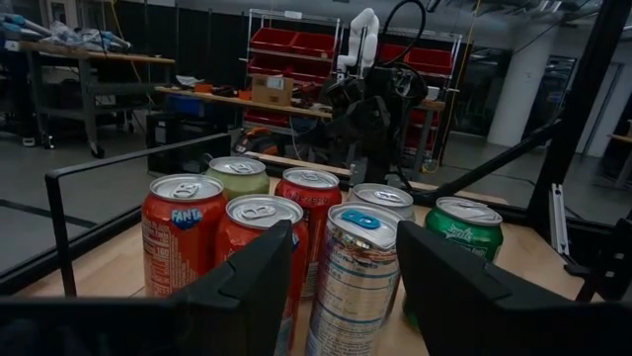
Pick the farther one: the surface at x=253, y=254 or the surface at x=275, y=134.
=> the surface at x=275, y=134
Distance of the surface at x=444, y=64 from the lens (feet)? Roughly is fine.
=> around 12 ft
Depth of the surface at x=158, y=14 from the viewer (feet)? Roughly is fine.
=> around 12 ft
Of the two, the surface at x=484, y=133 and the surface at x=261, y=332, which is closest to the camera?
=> the surface at x=261, y=332
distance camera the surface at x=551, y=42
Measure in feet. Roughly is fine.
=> around 15 ft
